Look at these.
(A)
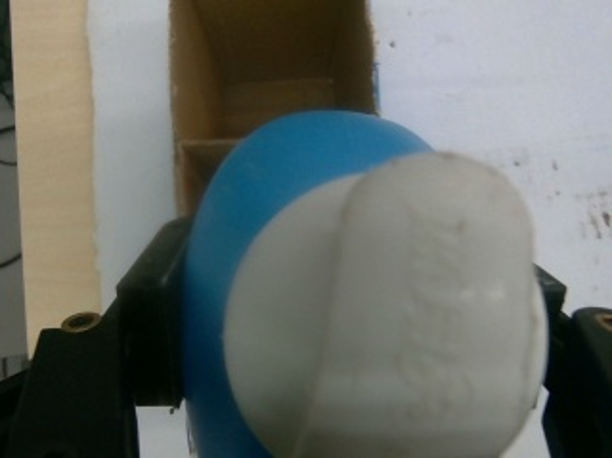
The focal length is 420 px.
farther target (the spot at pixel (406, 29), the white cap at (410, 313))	spot at pixel (406, 29)
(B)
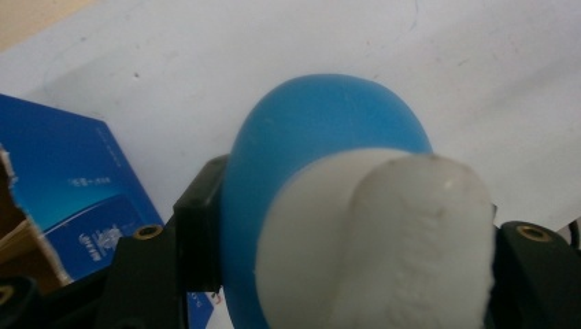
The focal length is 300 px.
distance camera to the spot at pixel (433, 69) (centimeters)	34.5
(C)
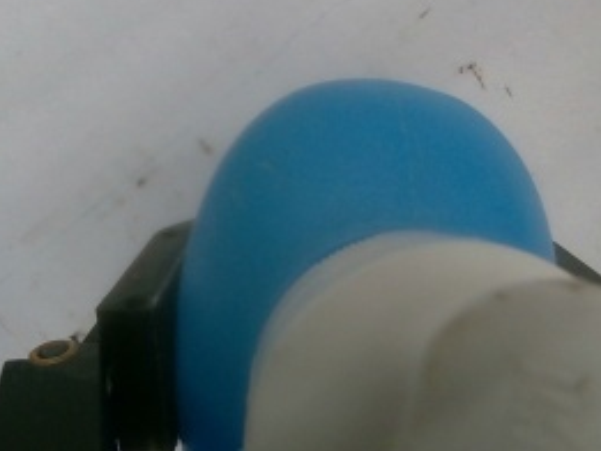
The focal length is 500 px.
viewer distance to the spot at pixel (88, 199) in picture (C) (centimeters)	21.4
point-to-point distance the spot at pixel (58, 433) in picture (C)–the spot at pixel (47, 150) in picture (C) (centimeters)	17.9
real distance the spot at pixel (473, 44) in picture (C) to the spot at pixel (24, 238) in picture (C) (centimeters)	21.4
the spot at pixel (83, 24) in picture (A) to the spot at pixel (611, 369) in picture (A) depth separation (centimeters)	31.7
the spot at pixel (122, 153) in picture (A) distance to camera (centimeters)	36.9
